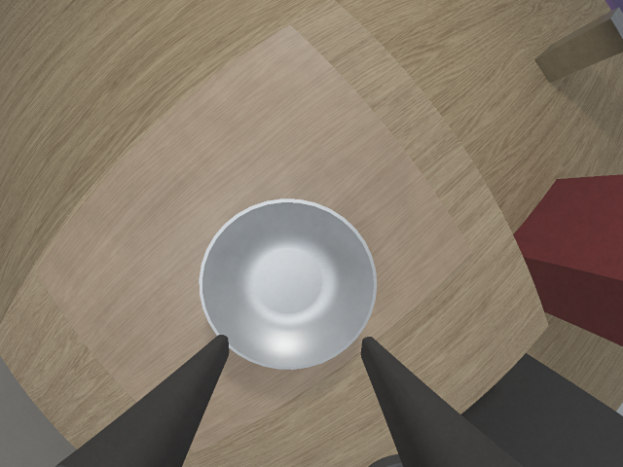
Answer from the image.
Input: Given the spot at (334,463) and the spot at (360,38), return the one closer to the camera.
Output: The spot at (360,38) is nearer the lens.
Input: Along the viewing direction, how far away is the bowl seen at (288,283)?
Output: About 289mm from the camera.
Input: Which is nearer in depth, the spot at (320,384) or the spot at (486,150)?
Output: Closer: the spot at (320,384)
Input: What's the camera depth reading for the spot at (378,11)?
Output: I'd estimate 1162mm.
